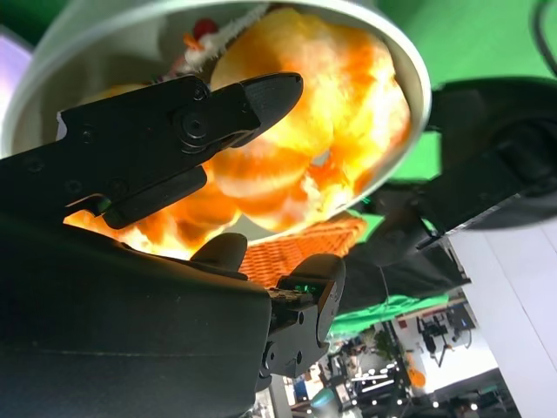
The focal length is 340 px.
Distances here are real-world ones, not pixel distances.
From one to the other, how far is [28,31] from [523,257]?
2.661 m

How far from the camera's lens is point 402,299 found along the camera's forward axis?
1.003 m

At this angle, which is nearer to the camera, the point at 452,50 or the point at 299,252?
the point at 452,50

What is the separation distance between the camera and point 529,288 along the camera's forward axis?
2.147 metres

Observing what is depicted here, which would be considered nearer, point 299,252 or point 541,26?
point 541,26

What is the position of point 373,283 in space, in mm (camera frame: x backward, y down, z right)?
(-999, 223, 266)

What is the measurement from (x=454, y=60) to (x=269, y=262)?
1.003ft

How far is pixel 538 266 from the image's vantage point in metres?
2.104

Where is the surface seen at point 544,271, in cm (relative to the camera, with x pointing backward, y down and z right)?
(-207.5, 39.2, 161.9)

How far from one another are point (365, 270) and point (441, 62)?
0.800 m

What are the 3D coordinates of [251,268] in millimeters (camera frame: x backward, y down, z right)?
(-441, 79, -42)

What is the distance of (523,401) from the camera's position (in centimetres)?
215.8

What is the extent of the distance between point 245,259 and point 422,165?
26.4 centimetres

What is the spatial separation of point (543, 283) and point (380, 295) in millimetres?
1739

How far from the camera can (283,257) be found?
1.500 feet

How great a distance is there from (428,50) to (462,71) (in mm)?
57

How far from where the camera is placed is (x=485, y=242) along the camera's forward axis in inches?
94.77

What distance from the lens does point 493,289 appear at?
2.348 m

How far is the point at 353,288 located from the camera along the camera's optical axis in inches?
38.50

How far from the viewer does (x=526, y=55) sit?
30.5cm
